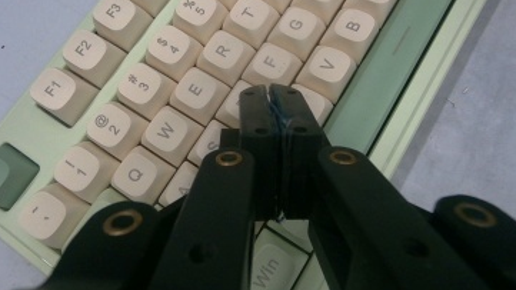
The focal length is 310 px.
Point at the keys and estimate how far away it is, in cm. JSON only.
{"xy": [273, 67], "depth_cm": 11.6}
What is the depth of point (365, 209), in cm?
6.1
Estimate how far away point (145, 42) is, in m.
0.127
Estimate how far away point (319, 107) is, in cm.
11.0
